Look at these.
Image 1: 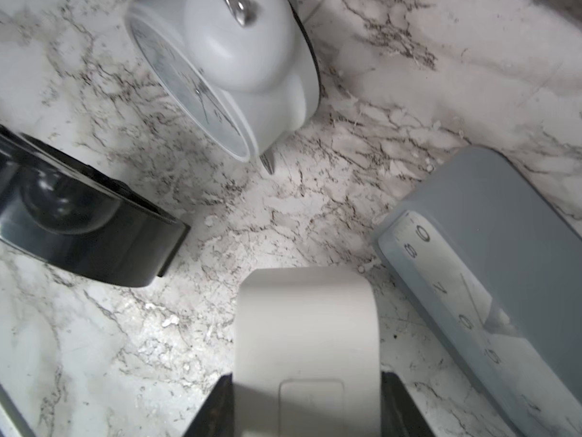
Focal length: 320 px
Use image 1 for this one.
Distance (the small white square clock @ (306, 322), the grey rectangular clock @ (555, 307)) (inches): 4.2
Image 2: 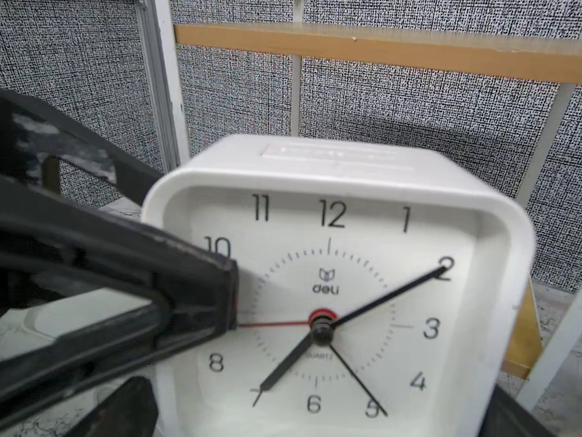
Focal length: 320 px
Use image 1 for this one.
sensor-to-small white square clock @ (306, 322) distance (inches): 3.3
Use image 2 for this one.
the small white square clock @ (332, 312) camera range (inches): 3.3
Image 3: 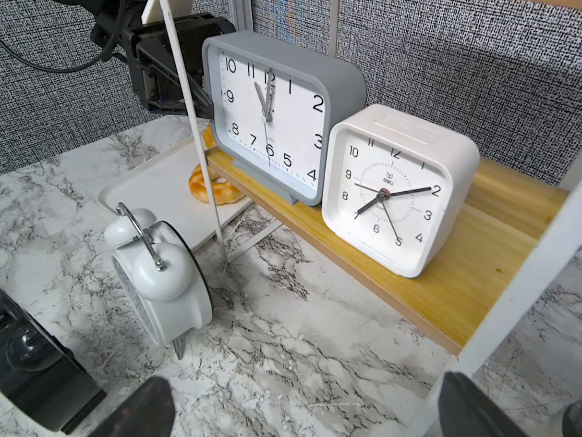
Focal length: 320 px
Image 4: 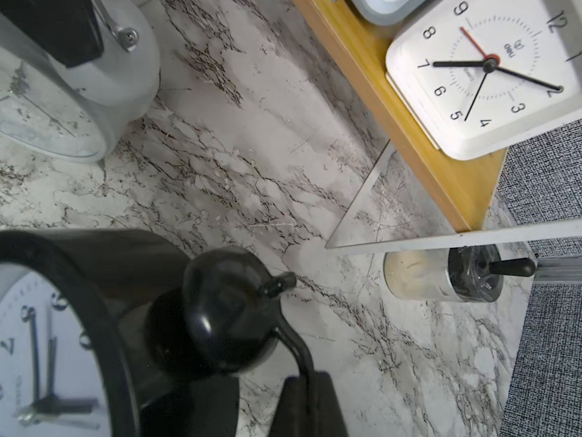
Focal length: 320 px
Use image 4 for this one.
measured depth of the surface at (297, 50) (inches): 14.9
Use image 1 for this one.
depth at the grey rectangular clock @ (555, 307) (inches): 4.7
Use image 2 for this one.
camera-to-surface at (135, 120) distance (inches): 31.3
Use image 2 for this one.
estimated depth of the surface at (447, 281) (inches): 3.1
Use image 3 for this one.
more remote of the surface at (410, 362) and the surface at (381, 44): surface at (381, 44)
